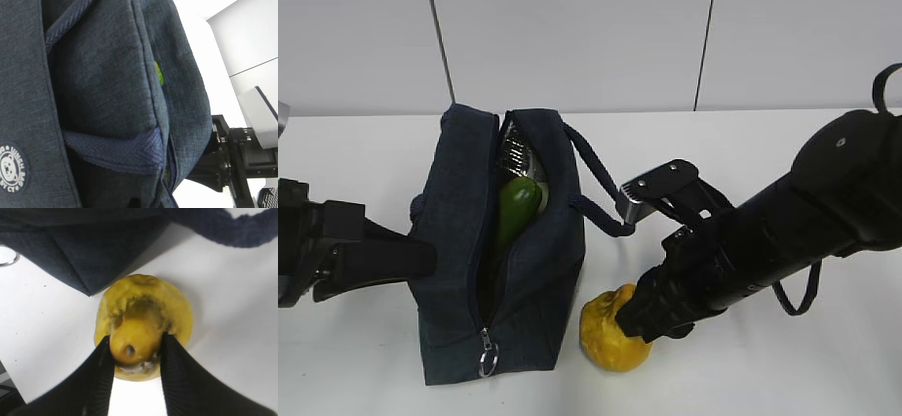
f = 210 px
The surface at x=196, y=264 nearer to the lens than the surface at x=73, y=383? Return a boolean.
False
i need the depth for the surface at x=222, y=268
178 mm
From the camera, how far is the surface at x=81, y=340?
208 mm
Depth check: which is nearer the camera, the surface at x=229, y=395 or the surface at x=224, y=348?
The surface at x=229, y=395
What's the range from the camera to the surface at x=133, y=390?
185 mm
